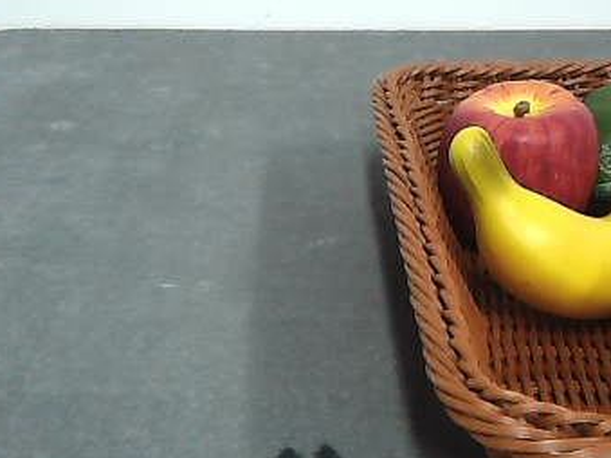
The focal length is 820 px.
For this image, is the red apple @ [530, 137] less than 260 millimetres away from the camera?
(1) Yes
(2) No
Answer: (2) No
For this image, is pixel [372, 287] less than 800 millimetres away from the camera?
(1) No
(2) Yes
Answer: (2) Yes
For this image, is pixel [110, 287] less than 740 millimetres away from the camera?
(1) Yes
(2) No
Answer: (1) Yes
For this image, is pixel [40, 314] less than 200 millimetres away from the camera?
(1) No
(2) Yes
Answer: (1) No
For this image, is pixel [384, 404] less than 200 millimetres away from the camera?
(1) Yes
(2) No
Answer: (2) No
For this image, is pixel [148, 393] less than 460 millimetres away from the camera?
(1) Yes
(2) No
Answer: (1) Yes
